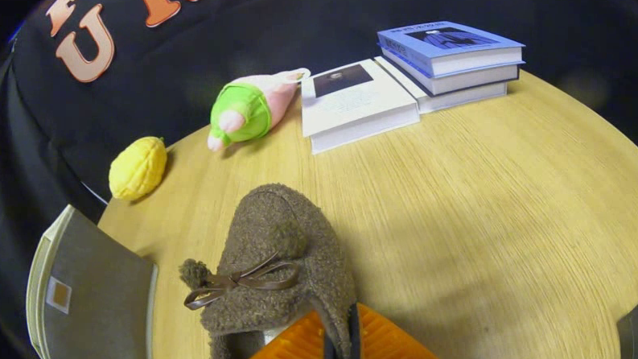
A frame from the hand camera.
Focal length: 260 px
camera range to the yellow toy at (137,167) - 48.4 centimeters.
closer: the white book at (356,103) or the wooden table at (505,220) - The wooden table.
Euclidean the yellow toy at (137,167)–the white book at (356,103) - 47.7 centimeters.
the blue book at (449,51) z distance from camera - 27.2 centimeters.
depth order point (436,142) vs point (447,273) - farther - Point (436,142).
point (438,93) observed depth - 31.7 centimeters.
